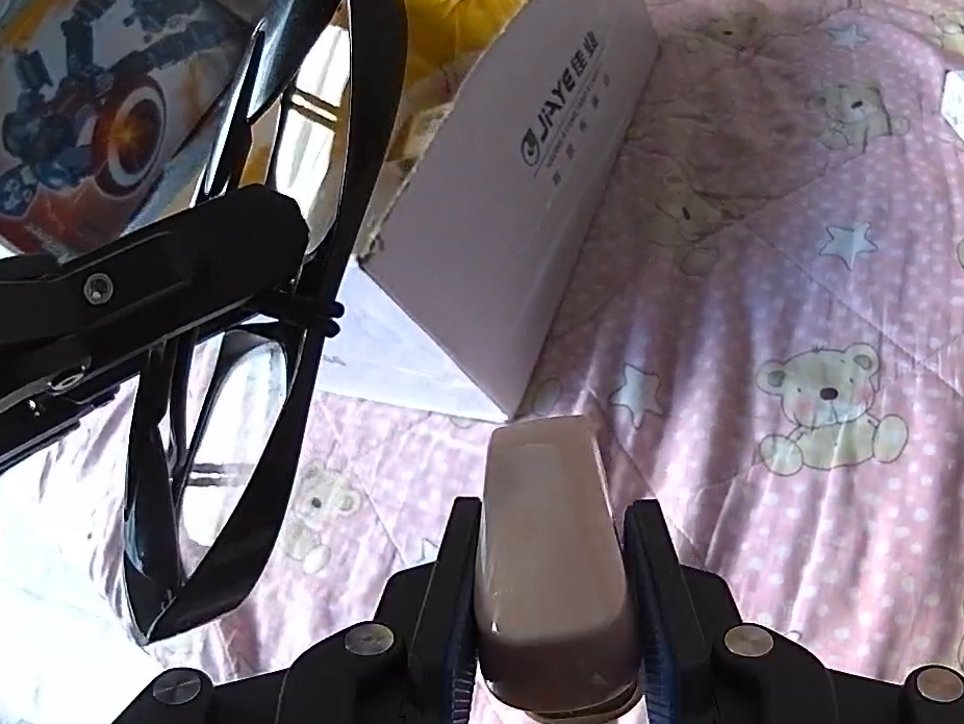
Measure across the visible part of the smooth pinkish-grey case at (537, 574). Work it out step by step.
Real size ≈ 2.3 cm
Endpoints: (474, 581), (624, 566)
Apparent size = √((624 - 474)² + (581 - 566)²) = 151 px
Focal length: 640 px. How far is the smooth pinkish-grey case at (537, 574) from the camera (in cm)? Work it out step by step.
Distance = focal length × real size / apparent size = 640 × 2.3 / 151 = 9.7 cm
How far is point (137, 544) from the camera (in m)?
0.096
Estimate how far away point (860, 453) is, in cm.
22.6
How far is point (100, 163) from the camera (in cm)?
65.5
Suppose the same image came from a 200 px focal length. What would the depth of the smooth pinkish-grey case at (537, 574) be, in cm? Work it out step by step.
Distance = focal length × real size / apparent size = 200 × 2.3 / 151 = 3.0 cm
